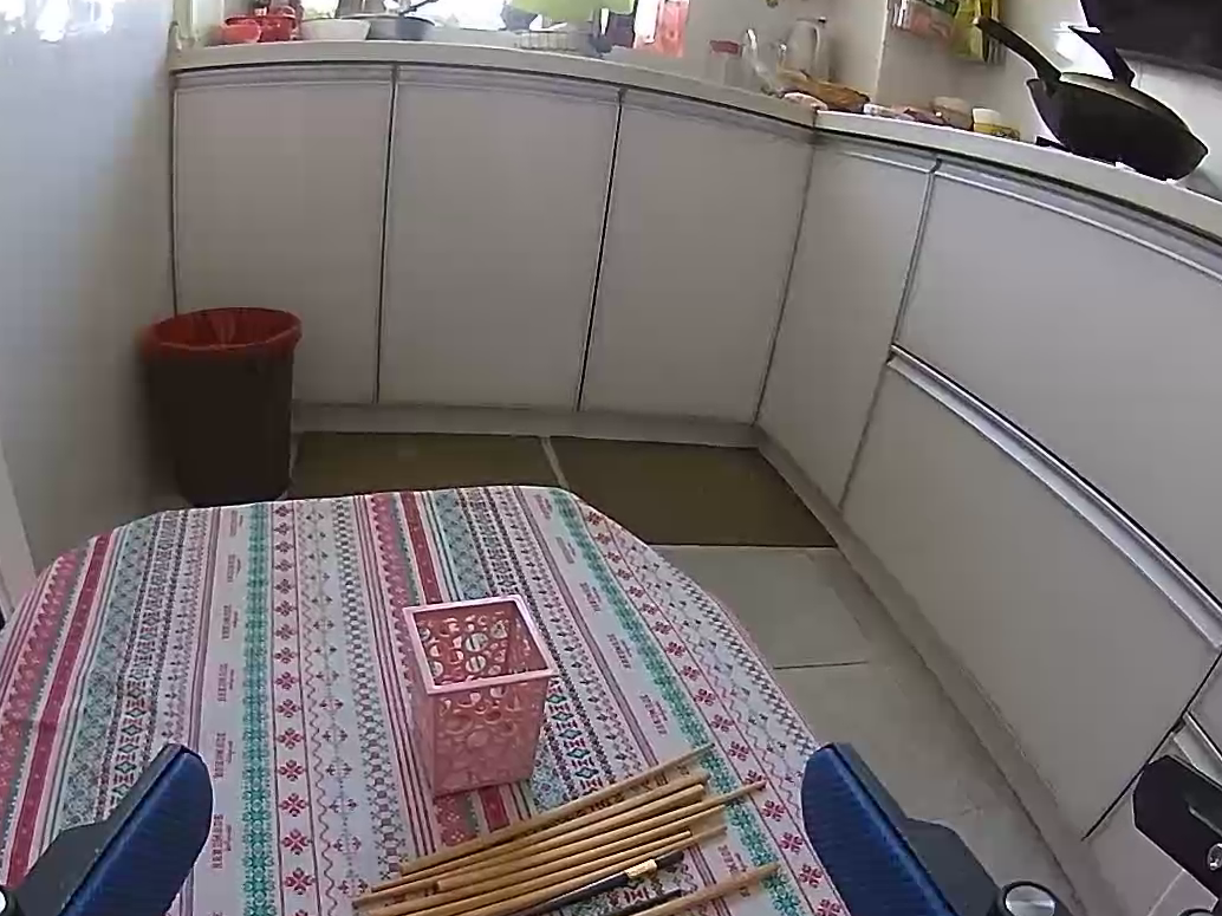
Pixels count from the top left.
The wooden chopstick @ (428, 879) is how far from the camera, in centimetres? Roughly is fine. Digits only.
39
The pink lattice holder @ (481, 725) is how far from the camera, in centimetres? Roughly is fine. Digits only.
42
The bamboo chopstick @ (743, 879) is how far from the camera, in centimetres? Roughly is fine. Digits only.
40
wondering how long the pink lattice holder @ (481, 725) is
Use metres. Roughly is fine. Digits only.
0.12
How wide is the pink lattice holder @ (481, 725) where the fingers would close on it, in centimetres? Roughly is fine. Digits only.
8
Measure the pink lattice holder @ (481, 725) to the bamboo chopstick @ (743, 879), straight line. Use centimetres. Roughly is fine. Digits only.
19
